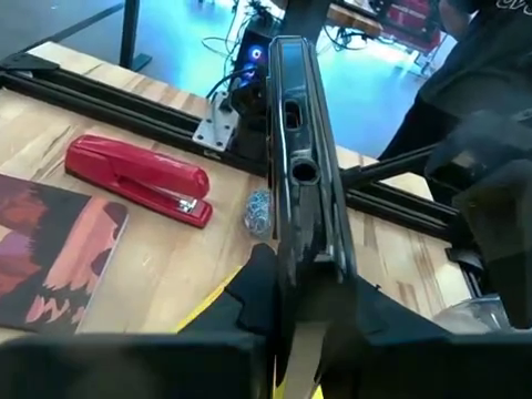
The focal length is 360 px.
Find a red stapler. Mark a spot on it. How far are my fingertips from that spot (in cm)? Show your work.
Where the fingertips would meet: pixel (293, 266), depth ≈ 11.0 cm
Red stapler: pixel (164, 183), depth ≈ 43.2 cm
Ahead = object depth − fingertip depth = 43.2 − 11.0 = 32.2 cm
Right of the fingertips ≈ -12.5 cm
Down from the fingertips ≈ -4.4 cm
Total distance = √(ahead² + right² + down²) = √(32.2² + (-12.5)² + (-4.4)²) = 34.8 cm
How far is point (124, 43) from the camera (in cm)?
247.2
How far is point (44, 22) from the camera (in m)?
2.667
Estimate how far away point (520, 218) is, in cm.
20.3
